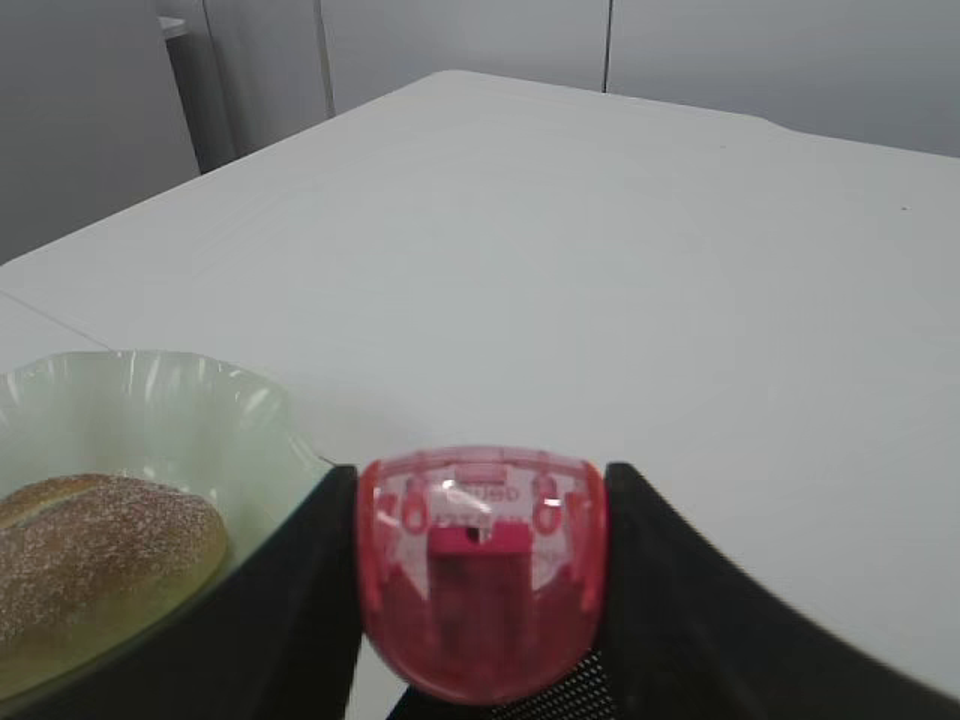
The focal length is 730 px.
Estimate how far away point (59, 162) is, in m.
1.115
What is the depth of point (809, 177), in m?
0.642
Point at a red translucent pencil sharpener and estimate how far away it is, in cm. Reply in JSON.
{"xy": [480, 578], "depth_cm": 10.2}
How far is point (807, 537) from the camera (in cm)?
32.8
